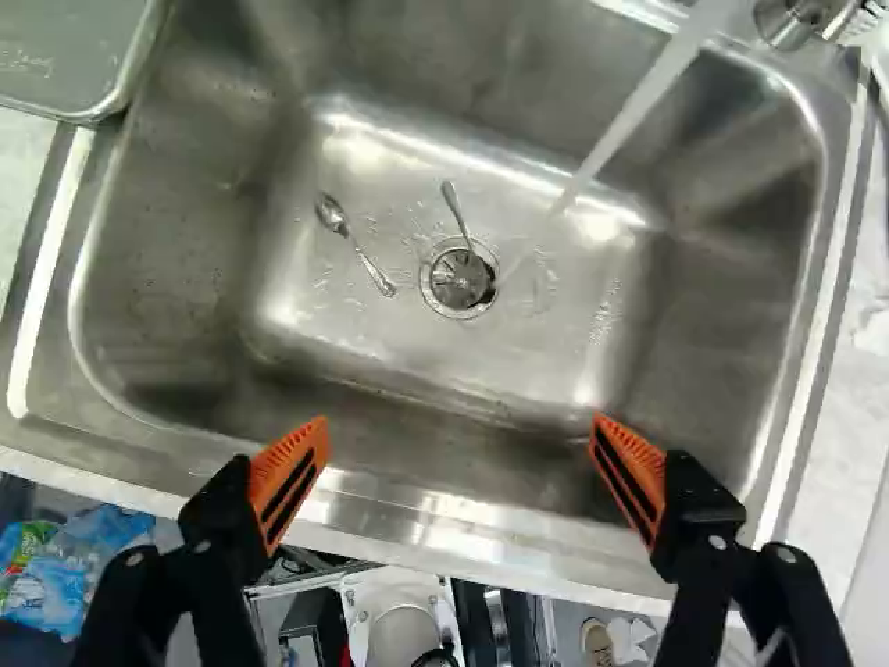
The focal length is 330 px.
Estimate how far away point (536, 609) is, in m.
0.599
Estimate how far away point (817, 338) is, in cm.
25.8
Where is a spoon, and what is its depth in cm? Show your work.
Location: (331, 216)
Endpoints: (317, 199), (396, 291)
Apparent span = √((396 - 317)² + (291 - 199)²) = 121 px
True span ≈ 14.7 cm
Depth = focal length · true span / apparent span = 330 · 14.7 / 121 = 40.1 cm
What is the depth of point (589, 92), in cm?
30.5
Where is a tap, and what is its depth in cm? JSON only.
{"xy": [788, 24], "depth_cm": 23.7}
